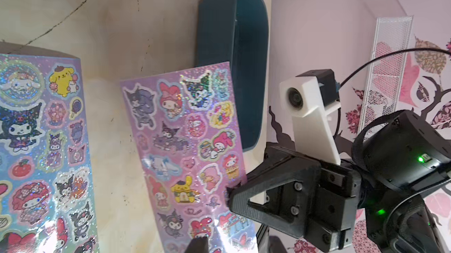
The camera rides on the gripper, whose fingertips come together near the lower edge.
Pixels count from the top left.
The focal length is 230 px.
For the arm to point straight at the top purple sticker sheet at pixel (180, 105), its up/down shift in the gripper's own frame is 3 cm up.
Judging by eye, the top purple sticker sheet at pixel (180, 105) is 16 cm from the camera.
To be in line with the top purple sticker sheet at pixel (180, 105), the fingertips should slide 3 cm to the left.
